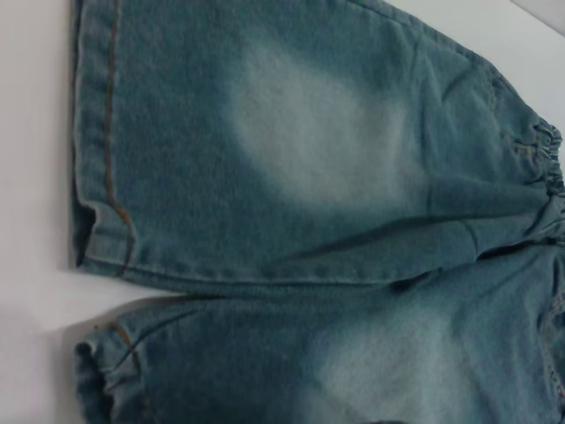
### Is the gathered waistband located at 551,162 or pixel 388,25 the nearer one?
pixel 388,25

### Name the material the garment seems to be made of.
It seems to be made of denim.

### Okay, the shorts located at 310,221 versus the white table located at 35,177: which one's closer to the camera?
the white table

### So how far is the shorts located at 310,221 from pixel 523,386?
24.4 cm

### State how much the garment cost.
Can't tell from the photo.

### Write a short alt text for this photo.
A pair of faded blue shorts with a gathered waistband lies on a white surface.

